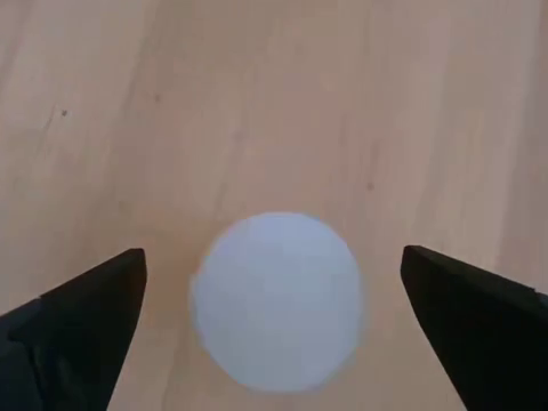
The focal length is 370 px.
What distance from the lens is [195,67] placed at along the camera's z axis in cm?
16.1

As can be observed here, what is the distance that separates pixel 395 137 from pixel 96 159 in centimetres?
13.7

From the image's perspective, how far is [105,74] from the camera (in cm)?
15.2

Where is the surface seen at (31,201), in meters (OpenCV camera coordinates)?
(-0.098, -0.002, 0.141)

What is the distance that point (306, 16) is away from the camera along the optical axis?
176 millimetres

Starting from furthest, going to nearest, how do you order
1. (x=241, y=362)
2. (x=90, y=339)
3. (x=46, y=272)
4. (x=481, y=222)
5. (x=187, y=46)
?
(x=481, y=222) → (x=187, y=46) → (x=46, y=272) → (x=241, y=362) → (x=90, y=339)

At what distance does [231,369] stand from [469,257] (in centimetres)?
14.2

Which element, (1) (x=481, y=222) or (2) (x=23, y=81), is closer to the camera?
(2) (x=23, y=81)

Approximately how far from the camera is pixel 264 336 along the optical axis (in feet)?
0.31

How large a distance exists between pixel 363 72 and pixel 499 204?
0.10 metres

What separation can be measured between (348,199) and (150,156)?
0.297 ft

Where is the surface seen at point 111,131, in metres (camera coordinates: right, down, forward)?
(-0.069, -0.031, 0.150)

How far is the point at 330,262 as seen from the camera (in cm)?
9.9

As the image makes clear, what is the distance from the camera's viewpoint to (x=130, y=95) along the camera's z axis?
153mm

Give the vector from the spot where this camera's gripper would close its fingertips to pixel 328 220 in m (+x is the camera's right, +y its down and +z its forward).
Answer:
(0.022, -0.011, 0.060)

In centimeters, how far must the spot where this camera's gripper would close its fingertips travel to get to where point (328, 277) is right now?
1.6

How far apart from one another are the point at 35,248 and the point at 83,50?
8.5 cm

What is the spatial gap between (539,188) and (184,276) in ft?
0.60

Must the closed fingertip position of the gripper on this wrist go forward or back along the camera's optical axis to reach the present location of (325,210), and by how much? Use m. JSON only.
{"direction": "forward", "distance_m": 0.060}

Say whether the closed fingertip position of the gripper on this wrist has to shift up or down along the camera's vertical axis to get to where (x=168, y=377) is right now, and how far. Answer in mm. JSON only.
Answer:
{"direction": "down", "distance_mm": 52}

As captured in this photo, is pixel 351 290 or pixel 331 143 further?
pixel 331 143

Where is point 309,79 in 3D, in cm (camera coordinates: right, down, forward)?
(1.6, -5.9, 17.4)

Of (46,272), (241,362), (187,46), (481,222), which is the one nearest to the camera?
(241,362)

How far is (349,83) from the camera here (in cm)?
17.8

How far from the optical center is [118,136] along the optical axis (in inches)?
5.94

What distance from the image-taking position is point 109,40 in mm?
153

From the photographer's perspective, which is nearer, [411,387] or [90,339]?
[90,339]
